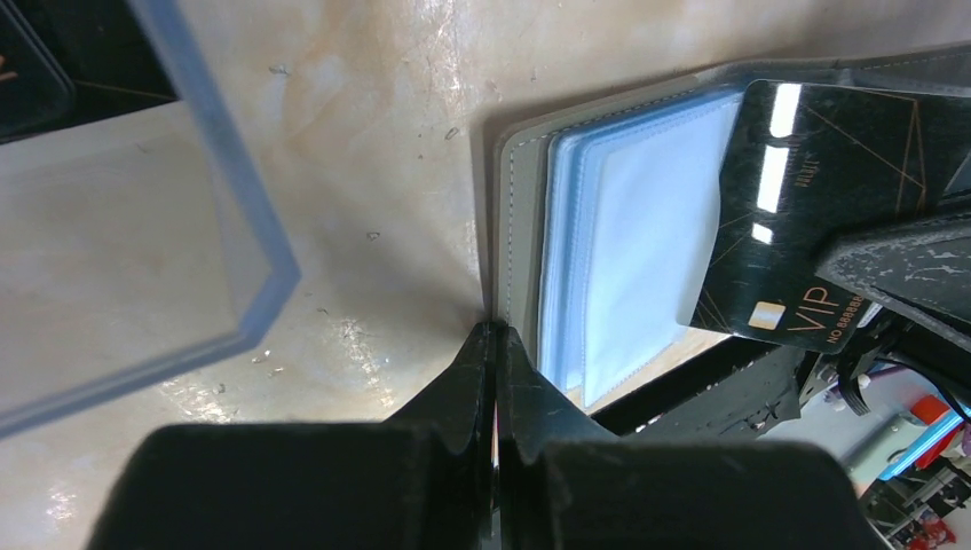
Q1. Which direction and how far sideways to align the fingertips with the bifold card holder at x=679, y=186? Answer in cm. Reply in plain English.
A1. Estimate: 5.1 centimetres right.

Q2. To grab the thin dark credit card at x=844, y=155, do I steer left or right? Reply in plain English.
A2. The thin dark credit card at x=844, y=155? right.

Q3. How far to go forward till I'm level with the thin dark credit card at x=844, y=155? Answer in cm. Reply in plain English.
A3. Still 2.6 centimetres.

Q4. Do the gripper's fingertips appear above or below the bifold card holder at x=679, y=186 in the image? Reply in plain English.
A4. The gripper's fingertips appear below the bifold card holder at x=679, y=186 in the image.

